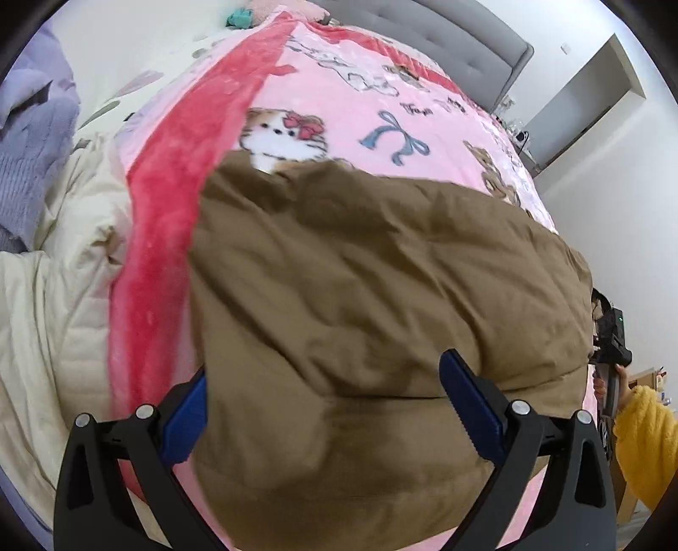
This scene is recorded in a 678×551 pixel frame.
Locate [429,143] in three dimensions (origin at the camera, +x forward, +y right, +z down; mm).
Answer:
(477, 202, -304)

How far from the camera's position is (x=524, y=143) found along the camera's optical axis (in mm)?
1185

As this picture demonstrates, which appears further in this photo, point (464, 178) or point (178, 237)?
point (464, 178)

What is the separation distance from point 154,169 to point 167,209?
0.230 ft

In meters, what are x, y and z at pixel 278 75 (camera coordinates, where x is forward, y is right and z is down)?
(0.391, -0.116, -0.423)

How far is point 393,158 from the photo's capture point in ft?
1.277

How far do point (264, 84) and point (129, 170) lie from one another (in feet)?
0.974

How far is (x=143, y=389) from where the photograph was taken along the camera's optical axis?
0.149 meters

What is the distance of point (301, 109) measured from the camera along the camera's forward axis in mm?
356

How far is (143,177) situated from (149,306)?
155mm

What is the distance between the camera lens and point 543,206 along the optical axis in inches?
28.88

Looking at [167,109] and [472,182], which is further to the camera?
[472,182]

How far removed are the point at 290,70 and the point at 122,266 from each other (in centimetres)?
52.9

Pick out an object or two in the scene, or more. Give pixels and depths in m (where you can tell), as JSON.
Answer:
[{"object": "lilac knitted garment", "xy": [30, 140]}, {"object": "big quilted brown coat", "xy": [381, 296]}, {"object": "grey headboard", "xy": [466, 55]}, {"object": "cream quilt", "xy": [55, 296]}, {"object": "yellow sleeve", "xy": [643, 444]}, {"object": "pink blanket", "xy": [359, 122], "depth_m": 0.404}]

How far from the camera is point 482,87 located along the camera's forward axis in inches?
41.11

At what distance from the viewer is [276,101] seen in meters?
0.343

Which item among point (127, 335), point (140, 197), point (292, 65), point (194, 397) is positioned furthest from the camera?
point (292, 65)

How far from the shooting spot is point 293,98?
1.197 feet
